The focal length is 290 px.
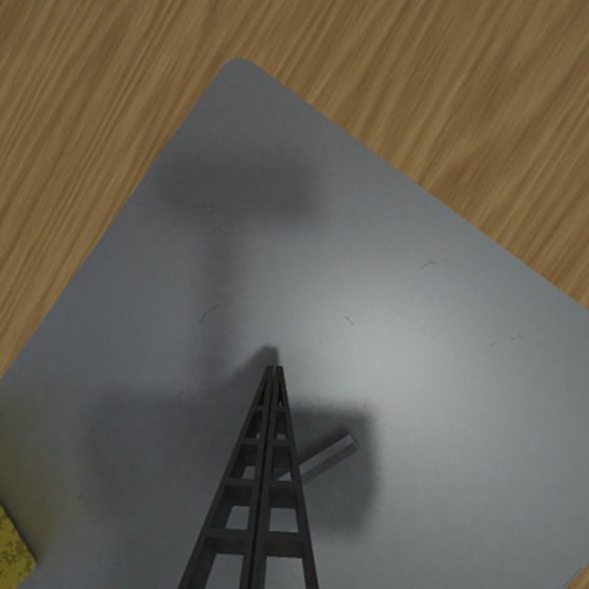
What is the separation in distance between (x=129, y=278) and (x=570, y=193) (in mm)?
218

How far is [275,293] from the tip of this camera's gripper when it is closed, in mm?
40

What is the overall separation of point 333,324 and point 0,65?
0.220 m

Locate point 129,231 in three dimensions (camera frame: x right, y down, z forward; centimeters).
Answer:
(-8.5, -3.2, 15.1)

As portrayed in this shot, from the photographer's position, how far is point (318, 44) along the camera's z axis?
0.143 metres

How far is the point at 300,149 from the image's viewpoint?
14.5 centimetres

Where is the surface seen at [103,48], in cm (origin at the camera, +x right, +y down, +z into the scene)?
(-9.7, -12.5, 15.0)

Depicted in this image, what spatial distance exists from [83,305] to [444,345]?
7.26 inches

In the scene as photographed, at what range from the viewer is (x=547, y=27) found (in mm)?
136

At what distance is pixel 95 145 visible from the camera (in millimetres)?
152

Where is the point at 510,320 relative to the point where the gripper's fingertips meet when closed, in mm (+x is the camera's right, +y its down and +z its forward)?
(112, -26, 6)

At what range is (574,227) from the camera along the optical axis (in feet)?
0.452

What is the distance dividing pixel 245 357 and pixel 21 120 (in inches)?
6.71

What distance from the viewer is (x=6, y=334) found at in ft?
0.518

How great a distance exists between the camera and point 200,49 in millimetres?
147

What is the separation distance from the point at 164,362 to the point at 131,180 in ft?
0.312

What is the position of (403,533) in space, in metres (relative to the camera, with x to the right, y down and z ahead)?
(0.054, 0.119, 0.146)

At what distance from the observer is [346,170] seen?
5.65 inches

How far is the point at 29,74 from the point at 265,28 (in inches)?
4.91

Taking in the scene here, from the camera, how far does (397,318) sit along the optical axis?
0.144 meters
